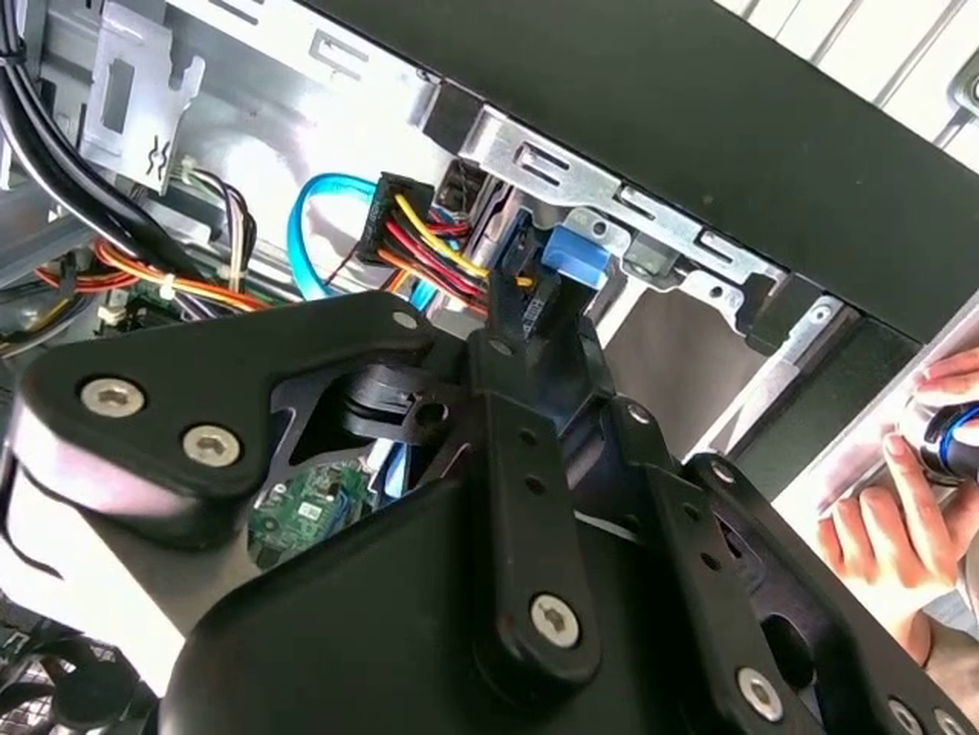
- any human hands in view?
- Yes, at the right edge.
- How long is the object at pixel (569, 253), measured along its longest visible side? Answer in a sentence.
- I make the object at pixel (569, 253) about 1.6 cm.
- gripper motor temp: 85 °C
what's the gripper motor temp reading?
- 85 °C
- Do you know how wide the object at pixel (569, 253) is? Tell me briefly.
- 1.0 cm, roughly.
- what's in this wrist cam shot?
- A black robot gripper is reaching into an open metal computer-style chassis with colored cables and a green circuit board, and a person's hands are visible at the right edge.
